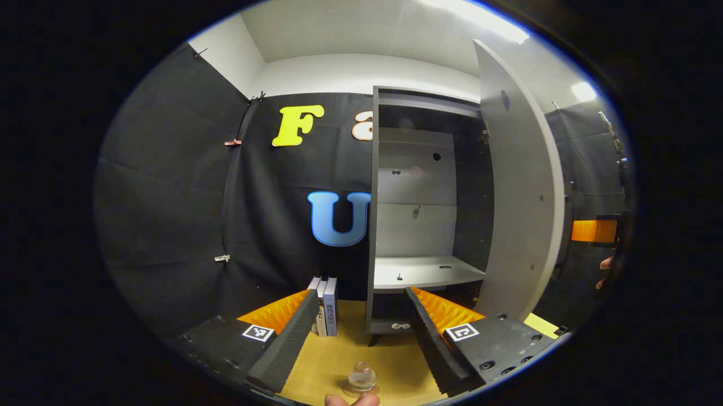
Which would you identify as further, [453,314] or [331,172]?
[331,172]

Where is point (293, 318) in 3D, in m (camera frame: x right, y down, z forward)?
(-0.044, 0.086, 0.092)

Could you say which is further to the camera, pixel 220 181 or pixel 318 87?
pixel 318 87

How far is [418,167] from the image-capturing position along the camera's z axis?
72.8 cm

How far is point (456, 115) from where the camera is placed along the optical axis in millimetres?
476

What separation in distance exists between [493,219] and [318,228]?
2.480 feet

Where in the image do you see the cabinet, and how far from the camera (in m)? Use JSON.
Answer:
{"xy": [421, 226], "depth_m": 0.719}

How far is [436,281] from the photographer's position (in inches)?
17.80

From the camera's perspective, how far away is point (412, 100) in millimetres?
454

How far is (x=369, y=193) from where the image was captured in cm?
88.8

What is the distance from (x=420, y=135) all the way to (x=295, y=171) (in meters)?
0.650

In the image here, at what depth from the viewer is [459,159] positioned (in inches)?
26.56

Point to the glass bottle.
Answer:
(362, 376)

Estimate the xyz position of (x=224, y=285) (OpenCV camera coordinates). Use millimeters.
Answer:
(-744, 498, 692)

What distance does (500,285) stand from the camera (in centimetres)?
33.3

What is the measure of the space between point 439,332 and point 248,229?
1.008 m

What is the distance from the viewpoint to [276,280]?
855 millimetres

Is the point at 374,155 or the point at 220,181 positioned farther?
the point at 220,181

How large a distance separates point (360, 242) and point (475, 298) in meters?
0.598
